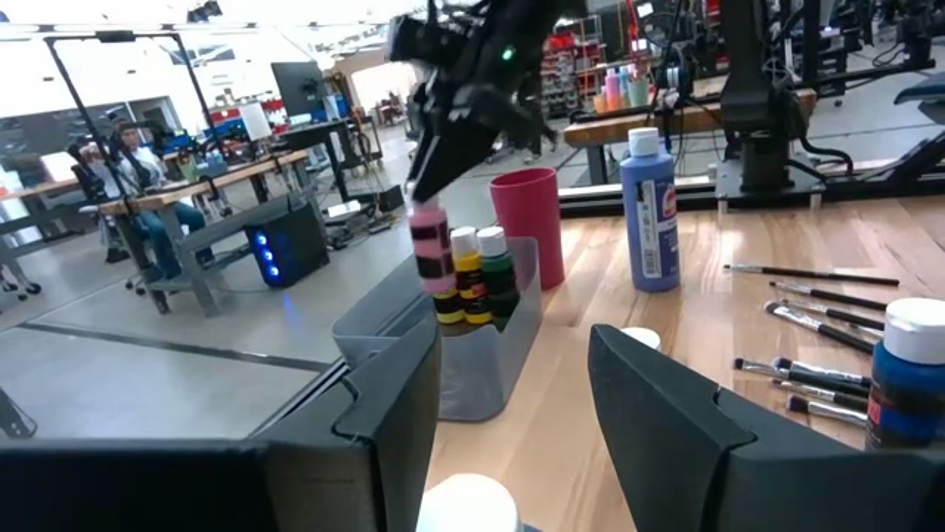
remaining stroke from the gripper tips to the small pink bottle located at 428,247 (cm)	28
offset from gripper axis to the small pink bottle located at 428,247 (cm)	5 left, then 6 down
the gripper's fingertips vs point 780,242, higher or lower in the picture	lower
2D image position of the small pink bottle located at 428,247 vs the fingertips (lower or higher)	higher
